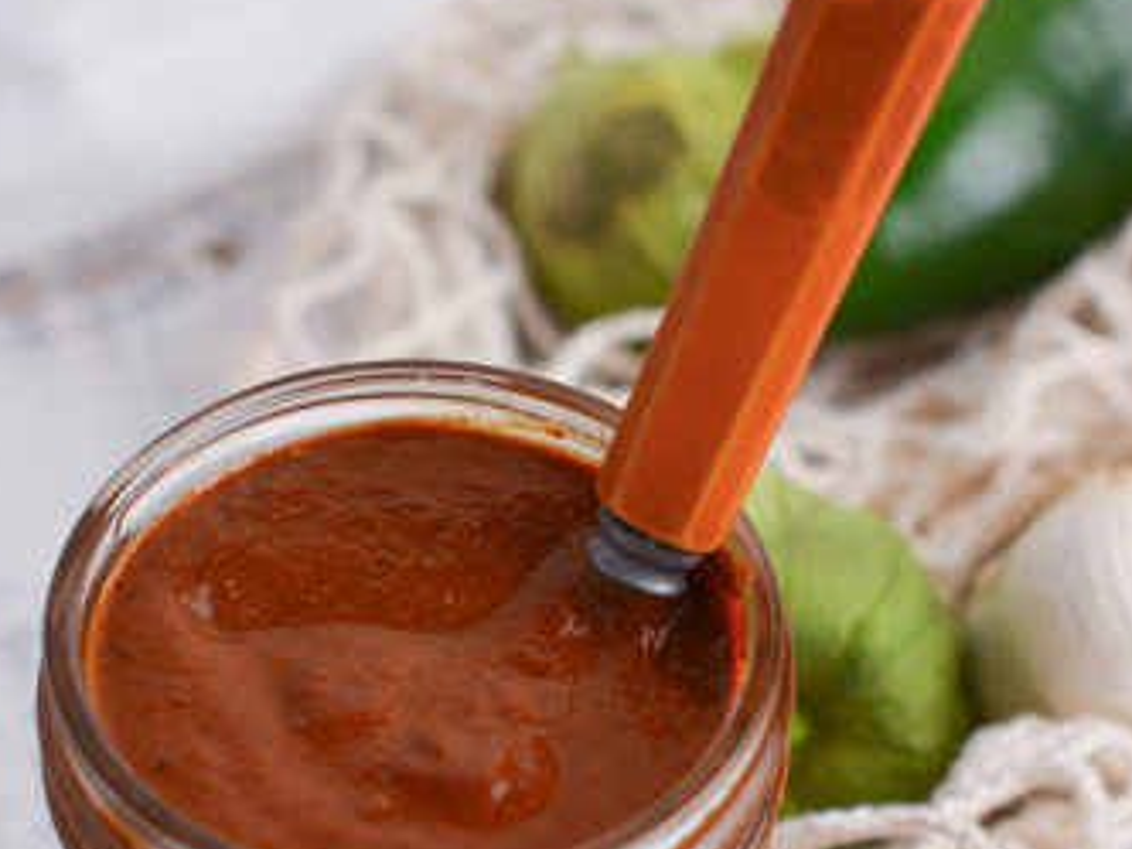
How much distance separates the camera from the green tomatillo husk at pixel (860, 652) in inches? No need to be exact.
15

